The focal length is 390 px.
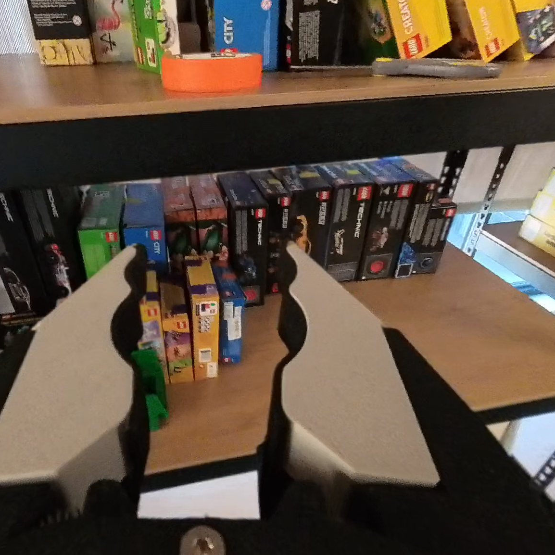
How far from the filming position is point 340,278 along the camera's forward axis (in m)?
1.019

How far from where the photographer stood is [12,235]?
2.029 ft

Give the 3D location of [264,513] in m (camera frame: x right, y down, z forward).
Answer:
(-0.032, 0.446, 0.732)

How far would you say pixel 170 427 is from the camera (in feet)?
2.078

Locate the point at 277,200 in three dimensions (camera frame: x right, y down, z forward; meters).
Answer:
(-0.009, -0.160, 0.823)

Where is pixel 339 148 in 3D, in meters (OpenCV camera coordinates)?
(0.053, -0.120, 0.378)

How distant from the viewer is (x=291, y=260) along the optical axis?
123 mm

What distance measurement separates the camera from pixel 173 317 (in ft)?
2.069

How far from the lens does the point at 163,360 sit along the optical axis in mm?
672

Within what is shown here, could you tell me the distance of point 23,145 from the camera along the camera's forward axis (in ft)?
0.925

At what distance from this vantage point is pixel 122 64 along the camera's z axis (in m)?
0.550

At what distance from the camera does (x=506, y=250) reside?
1.249m
